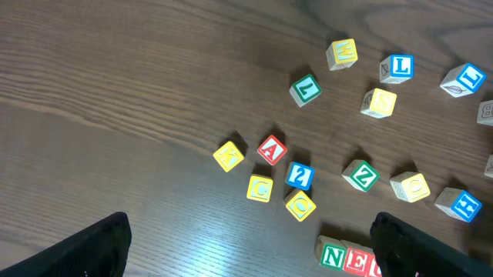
What is the current distance between the fingertips and the yellow cube at pixel (228, 156)?
A: 11.8 cm
B: 3.0 cm
C: 6.0 cm
D: 23.3 cm
-> D: 23.3 cm
Find the left/right offset of the yellow block at pixel (300, 206) relative to the tips of the gripper.
A: 6.8 cm to the left
B: 6.8 cm to the right
-> B: 6.8 cm to the right
Forward distance along the approach axis, fingertips to the yellow block at pixel (300, 206)?
A: 5.4 cm
B: 12.1 cm
C: 8.1 cm
D: 18.0 cm
-> D: 18.0 cm
